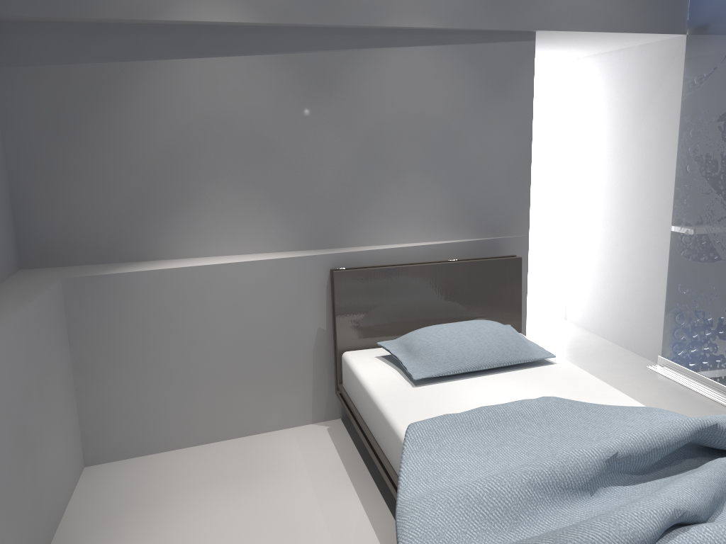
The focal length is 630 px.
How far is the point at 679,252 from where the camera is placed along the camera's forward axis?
3.75 metres

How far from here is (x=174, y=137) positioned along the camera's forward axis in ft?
9.83

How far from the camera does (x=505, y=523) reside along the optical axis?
164cm

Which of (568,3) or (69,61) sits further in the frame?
(568,3)

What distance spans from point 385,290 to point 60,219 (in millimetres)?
1583

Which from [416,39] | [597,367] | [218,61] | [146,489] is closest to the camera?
[146,489]

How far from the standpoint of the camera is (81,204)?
9.68 feet

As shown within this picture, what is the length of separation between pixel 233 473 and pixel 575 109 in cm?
355

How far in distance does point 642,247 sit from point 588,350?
785mm

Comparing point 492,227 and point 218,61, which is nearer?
point 218,61

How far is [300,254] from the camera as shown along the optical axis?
10.3 ft

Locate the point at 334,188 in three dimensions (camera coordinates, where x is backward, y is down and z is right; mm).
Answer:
(-3243, -433, -148)

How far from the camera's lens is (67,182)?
292 cm

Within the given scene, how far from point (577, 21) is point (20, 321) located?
3039 millimetres

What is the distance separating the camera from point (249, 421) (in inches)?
125

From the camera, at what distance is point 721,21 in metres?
3.33

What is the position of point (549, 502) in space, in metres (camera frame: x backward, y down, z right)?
(-1.71, 0.63, 0.51)

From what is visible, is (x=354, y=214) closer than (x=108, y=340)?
No

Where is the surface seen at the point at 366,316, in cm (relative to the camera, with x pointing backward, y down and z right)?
(-318, 23, 2)

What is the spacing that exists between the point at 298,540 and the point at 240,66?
2.12 meters

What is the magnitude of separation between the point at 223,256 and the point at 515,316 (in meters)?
1.58

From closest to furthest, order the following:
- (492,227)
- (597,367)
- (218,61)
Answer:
(218,61) < (492,227) < (597,367)

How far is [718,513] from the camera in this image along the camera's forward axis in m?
1.66
